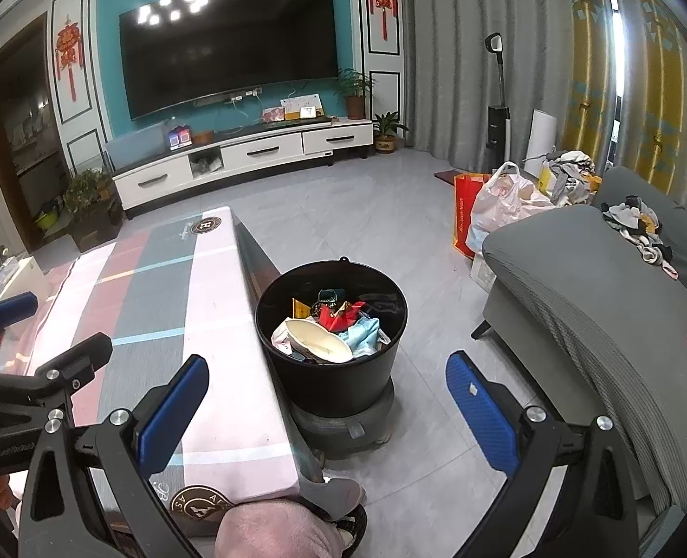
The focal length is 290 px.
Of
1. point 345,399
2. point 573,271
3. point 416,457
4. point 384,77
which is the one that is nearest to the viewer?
point 345,399

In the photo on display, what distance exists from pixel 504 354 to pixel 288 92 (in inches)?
89.39

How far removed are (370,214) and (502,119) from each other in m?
1.036

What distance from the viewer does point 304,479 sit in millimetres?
249

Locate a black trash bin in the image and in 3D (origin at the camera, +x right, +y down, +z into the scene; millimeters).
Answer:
(334, 386), at (-11, 146, 372)

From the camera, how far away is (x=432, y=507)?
49.2cm

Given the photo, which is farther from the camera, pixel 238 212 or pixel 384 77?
pixel 384 77

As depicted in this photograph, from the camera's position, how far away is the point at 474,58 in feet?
4.847

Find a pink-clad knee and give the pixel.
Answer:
(279,539)

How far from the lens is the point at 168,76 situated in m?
1.390

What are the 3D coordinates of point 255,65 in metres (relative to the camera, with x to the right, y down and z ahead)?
(-0.643, -1.611, 1.631)

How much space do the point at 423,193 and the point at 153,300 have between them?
1679 millimetres

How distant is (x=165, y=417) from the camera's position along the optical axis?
0.069 m

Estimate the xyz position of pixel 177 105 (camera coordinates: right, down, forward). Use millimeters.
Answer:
(-1242, -1317, 1590)

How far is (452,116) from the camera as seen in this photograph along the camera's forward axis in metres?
2.006

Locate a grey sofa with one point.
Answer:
(590, 298)

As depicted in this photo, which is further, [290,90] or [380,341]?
[290,90]

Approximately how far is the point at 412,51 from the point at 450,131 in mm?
874

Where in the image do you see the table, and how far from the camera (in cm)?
(163, 307), 43.4 cm

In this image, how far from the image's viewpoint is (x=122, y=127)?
1471mm

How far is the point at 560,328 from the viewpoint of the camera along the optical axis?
1.505 feet

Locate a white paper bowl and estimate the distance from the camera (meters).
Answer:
(318, 342), 0.347 meters
